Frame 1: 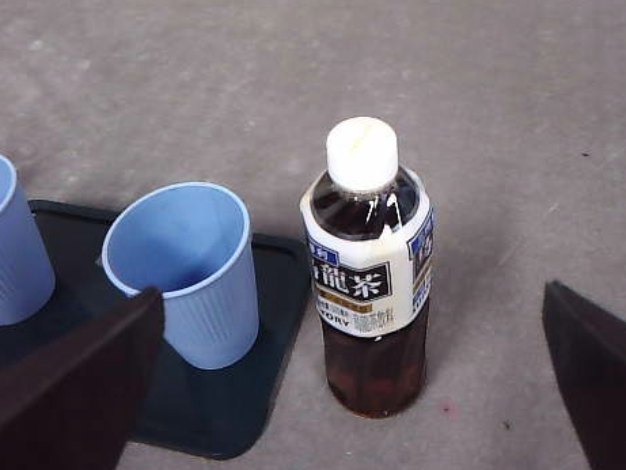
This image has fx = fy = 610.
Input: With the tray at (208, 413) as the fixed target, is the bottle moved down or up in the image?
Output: down
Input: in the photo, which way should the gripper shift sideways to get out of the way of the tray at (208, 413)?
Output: right
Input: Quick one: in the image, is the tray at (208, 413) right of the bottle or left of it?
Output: left
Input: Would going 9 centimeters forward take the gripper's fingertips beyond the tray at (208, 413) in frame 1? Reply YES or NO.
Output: NO
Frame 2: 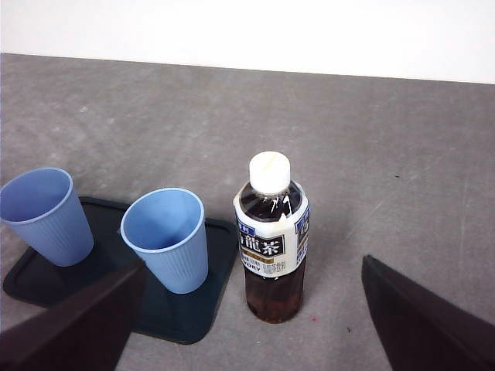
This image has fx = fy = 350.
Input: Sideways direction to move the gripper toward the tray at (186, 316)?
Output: left
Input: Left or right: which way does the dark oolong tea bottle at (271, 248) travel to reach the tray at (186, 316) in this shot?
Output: left
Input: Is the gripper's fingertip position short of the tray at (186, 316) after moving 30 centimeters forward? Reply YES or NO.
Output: NO
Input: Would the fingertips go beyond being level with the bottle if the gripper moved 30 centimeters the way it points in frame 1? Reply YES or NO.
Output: YES
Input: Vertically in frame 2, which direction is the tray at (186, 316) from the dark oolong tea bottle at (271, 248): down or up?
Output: down
